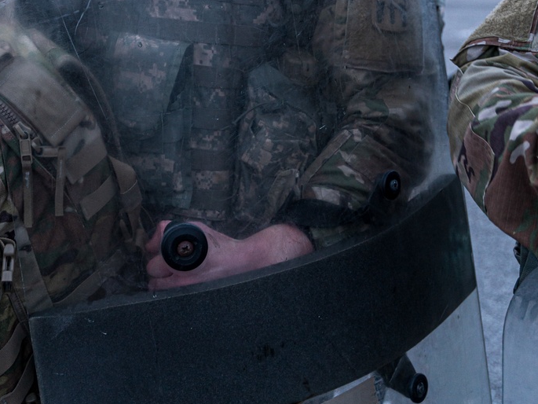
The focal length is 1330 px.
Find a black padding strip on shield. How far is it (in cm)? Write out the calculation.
Location: (254, 332)
Edges: (42, 402), (469, 261)
Span in the image = sqrt((469 - 42)^2 + (402 - 261)^2) = 450 px
Physical span: about 56.8 cm
Distance from the camera = focal length * physical span / span in the image = 1330 * 56.8 / 450 = 167.9 cm
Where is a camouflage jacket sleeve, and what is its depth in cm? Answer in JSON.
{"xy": [371, 77], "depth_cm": 179.1}
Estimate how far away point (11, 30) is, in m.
1.693
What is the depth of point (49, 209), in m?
1.706
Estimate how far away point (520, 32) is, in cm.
182.3
